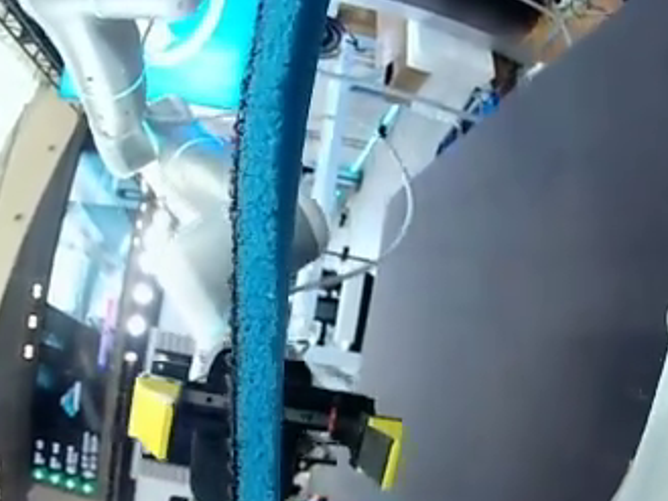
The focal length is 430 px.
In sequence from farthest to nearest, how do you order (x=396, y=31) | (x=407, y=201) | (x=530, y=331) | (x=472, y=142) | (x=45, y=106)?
1. (x=45, y=106)
2. (x=396, y=31)
3. (x=407, y=201)
4. (x=472, y=142)
5. (x=530, y=331)

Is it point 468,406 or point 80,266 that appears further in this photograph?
point 80,266

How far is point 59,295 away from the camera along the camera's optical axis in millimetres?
5323

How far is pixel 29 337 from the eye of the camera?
15.680 ft

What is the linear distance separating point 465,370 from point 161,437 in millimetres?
444

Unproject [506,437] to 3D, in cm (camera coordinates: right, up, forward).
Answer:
(18.2, -17.8, 38.2)

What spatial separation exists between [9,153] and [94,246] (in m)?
1.928

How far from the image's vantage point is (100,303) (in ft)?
18.116

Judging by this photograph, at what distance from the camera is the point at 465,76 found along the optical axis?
1871 millimetres

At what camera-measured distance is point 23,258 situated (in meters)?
4.741

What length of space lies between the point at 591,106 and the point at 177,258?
43.0 centimetres

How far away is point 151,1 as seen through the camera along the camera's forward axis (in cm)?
30.8

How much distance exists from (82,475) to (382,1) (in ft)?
21.779

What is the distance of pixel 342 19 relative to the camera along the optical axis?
107.89 inches

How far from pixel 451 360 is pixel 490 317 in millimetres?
100

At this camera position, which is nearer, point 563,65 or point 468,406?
point 563,65

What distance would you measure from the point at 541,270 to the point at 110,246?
6.276 meters

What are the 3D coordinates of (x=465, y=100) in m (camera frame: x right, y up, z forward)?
(0.686, 0.789, 2.053)

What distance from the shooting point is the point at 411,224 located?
0.847 meters

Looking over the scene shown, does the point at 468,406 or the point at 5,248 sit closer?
the point at 468,406

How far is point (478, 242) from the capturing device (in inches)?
21.99

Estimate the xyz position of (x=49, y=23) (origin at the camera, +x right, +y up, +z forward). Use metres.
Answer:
(-0.263, 0.249, 0.319)

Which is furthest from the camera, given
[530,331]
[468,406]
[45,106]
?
[45,106]
